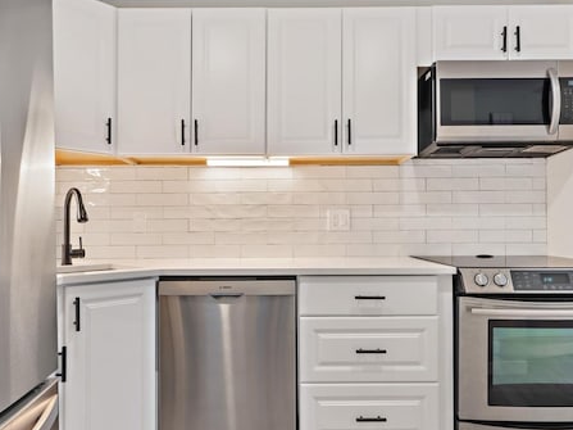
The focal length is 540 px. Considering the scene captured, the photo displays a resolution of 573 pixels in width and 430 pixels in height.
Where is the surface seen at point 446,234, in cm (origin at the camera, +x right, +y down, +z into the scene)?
(90, 11, 304)

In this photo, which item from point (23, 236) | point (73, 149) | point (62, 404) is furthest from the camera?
point (73, 149)

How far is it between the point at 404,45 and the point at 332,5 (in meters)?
0.54

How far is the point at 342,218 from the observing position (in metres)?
3.01

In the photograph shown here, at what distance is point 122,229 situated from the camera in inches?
115

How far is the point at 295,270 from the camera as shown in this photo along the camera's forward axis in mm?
2372

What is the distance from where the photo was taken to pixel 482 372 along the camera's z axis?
2348mm

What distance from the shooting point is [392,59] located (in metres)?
2.70

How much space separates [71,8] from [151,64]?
430mm

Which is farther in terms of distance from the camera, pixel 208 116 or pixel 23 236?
pixel 208 116

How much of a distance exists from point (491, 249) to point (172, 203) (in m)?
1.80

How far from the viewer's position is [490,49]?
2741 mm

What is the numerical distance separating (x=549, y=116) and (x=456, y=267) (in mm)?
880

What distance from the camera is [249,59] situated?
8.73ft

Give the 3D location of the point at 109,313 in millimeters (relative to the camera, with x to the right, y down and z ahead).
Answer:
(-728, 406, 2181)

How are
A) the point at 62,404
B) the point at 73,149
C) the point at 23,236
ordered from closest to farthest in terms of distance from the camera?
the point at 23,236 → the point at 62,404 → the point at 73,149

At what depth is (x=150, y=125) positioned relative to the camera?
262cm

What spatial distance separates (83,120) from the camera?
8.13 feet

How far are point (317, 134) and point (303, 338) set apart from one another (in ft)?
3.27

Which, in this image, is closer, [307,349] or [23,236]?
[23,236]

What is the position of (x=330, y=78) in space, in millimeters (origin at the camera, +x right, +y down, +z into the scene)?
(214, -674, 2683)

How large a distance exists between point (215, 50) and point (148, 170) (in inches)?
30.0
